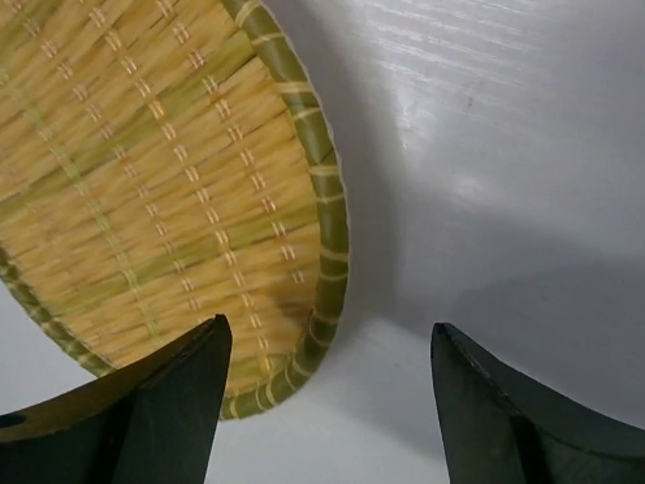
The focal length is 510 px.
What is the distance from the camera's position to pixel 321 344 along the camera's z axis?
0.152 meters

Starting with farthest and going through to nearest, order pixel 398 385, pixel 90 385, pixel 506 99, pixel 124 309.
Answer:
1. pixel 124 309
2. pixel 398 385
3. pixel 506 99
4. pixel 90 385

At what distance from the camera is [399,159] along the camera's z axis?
14.2 centimetres

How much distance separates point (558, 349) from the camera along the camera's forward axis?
5.50 inches

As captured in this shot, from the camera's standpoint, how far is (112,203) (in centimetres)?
19.3

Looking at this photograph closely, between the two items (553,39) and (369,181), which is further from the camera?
(369,181)

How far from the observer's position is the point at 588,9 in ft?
0.357

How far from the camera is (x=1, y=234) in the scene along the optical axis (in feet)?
0.723

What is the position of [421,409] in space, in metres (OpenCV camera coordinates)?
(0.034, 0.058, 0.172)

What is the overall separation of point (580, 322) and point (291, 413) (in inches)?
4.68

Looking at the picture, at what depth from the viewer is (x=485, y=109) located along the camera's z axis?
4.98 inches

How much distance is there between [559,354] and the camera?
14.0cm

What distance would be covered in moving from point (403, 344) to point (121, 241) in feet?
0.375

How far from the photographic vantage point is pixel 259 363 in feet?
0.579

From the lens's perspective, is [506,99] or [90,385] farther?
[506,99]

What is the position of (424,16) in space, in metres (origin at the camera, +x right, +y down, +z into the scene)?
(0.025, -0.055, 0.126)

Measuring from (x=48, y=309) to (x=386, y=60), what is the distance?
0.592 feet

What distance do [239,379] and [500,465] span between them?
121 mm

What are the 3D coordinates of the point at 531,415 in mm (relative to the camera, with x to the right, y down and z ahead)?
(33, 27, 77)

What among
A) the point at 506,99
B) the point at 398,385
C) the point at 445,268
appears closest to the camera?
the point at 506,99

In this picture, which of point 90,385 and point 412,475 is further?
point 412,475

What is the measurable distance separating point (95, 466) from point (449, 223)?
104 millimetres

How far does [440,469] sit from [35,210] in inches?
7.37
